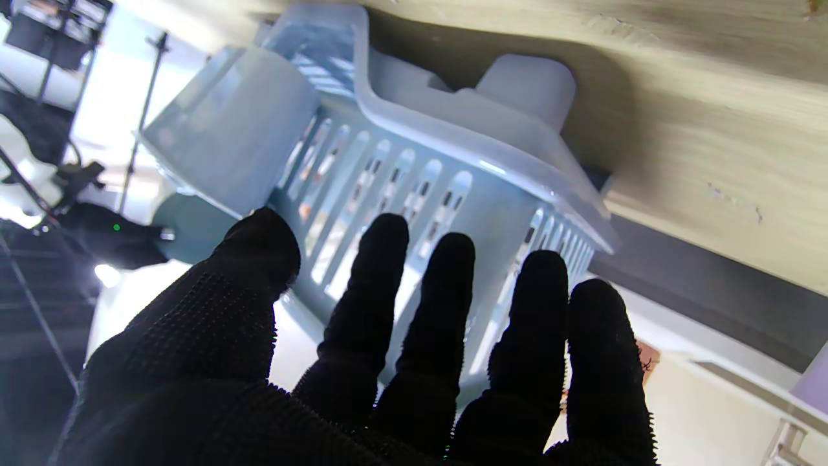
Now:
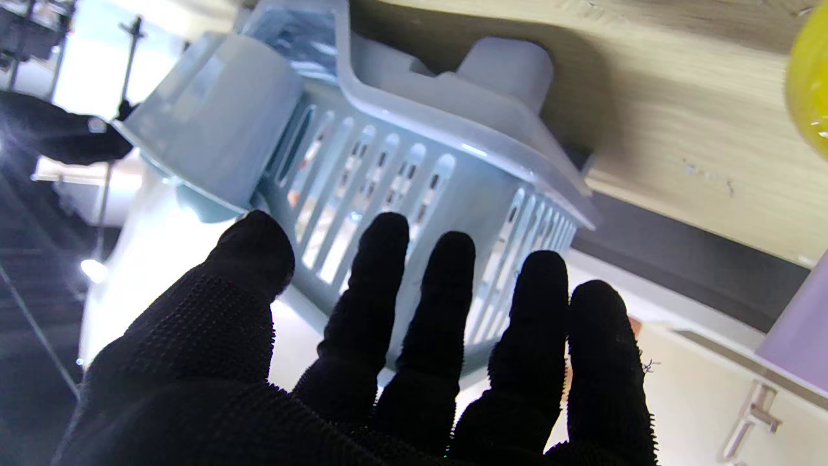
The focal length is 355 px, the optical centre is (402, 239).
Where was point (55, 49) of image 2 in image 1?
[85, 61]
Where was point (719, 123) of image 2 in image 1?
[750, 147]
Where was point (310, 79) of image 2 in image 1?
[327, 94]
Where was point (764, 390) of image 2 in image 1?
[792, 430]
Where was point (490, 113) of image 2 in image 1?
[510, 131]
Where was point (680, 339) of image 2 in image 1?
[700, 371]
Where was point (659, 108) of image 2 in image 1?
[685, 130]
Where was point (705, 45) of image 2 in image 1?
[741, 65]
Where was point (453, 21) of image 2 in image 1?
[473, 38]
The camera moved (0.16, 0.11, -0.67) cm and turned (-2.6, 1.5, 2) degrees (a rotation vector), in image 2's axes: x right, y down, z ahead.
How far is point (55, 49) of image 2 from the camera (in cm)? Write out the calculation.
Match in image 1: (85, 61)
Lens distortion: small
Without the rotation = (85, 61) rotated by (2.6, -1.5, -2) degrees = (53, 48)
Shift in x = 53 - 55 = -2 px, too small to triangulate
Depth ≈ 254.7 cm
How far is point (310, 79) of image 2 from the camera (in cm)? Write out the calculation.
Match in image 1: (327, 94)
Lens distortion: small
Without the rotation = (327, 94) rotated by (2.6, -1.5, -2) degrees = (310, 77)
Shift in y = 77 - 79 = -2 px, too small to triangulate
Depth ≈ 26.8 cm
